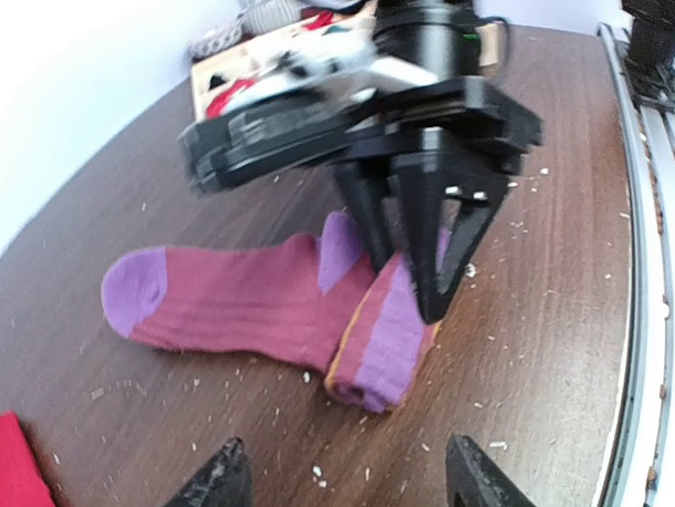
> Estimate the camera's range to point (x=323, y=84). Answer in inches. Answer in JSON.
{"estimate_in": 4.5}
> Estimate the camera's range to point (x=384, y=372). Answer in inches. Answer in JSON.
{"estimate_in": 5.7}
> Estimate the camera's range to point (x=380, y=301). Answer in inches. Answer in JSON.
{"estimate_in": 6.2}
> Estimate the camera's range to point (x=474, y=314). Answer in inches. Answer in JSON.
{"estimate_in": 7.4}
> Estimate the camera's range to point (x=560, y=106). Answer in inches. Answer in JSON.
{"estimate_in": 11.6}
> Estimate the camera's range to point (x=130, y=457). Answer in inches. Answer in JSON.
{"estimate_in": 6.9}
